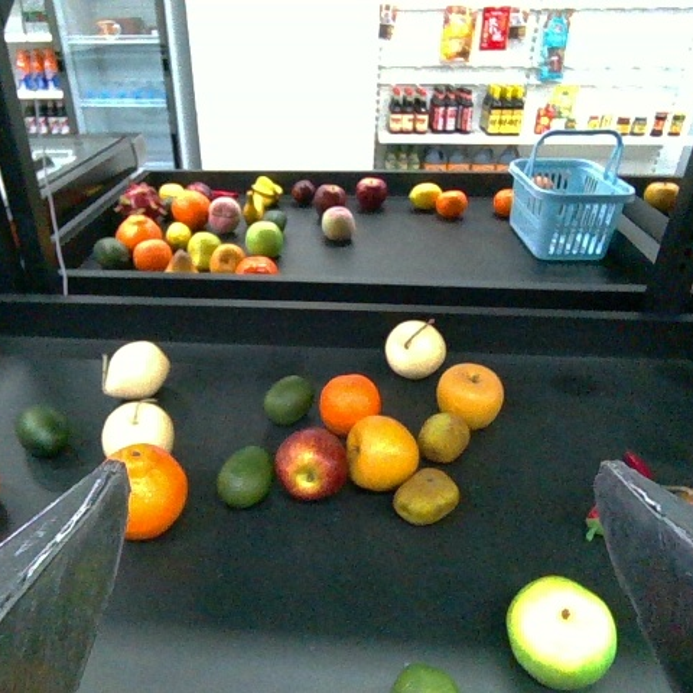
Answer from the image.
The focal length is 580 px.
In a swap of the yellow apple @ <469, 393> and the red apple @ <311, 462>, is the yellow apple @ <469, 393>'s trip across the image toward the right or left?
Left
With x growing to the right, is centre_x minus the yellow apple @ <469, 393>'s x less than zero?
Yes
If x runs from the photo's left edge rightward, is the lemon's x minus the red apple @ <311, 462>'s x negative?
No
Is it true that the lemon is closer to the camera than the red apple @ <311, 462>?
No
